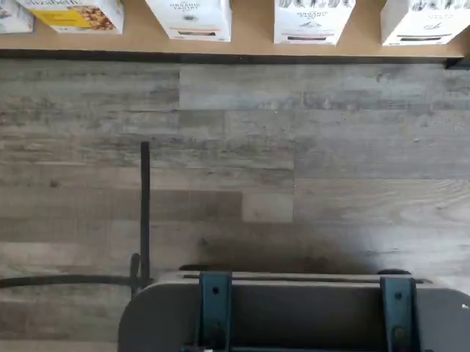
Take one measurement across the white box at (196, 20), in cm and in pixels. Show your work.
Actual span ≈ 12.6 cm
Edges: (158, 20), (230, 20)
Span in the image = 230 − 158 = 72 px
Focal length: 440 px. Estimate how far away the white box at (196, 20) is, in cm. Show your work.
Depth = focal length × actual span ÷ span in the image = 440 × 12.6 ÷ 72 = 77.0 cm
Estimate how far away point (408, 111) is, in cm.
91.2
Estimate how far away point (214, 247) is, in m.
0.93
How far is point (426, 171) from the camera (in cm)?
90.7
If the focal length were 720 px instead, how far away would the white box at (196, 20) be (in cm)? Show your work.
Depth = focal length × actual span ÷ span in the image = 720 × 12.6 ÷ 72 = 126.0 cm
